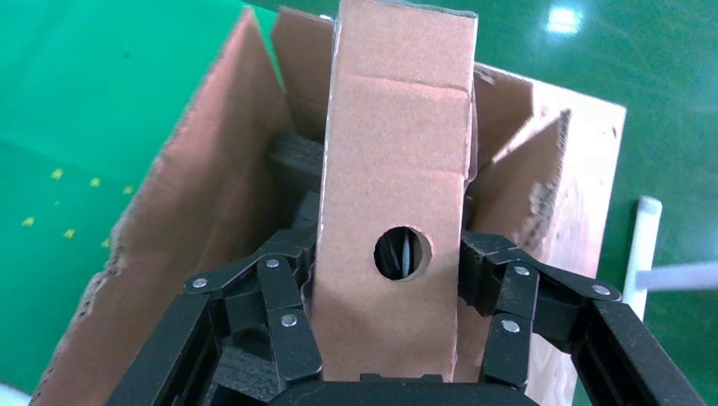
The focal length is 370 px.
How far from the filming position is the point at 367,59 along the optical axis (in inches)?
5.18

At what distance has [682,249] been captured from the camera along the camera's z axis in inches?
20.79

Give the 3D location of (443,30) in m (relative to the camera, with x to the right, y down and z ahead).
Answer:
(0.030, -0.064, 0.134)

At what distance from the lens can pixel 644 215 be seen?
531 mm

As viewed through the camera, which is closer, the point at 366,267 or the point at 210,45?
the point at 366,267

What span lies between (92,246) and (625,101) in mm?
800

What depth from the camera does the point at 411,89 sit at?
132mm

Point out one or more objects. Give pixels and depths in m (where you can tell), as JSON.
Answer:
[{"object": "box", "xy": [398, 169], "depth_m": 0.131}, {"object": "carton", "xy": [195, 220]}]

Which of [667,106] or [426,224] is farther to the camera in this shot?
[667,106]

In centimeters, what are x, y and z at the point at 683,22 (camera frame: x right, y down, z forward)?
(51.4, -29.5, 58.5)

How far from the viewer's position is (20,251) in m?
0.49

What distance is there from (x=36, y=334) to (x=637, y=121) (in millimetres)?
897

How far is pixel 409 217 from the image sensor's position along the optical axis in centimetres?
13.1

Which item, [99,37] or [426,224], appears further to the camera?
[99,37]

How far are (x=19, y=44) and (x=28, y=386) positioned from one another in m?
0.49

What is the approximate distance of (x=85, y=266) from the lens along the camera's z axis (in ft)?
1.60

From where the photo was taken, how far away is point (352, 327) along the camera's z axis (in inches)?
5.06

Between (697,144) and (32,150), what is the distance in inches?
38.13
